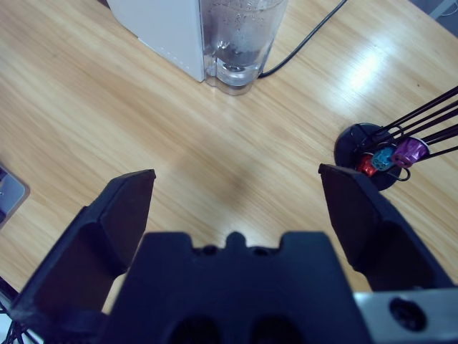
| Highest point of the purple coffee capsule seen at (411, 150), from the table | 0.108 m |
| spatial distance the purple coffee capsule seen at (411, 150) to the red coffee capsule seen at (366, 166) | 0.067 m |
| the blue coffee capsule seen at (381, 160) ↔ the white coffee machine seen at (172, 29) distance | 0.309 m |
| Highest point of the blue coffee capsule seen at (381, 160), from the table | 0.077 m |
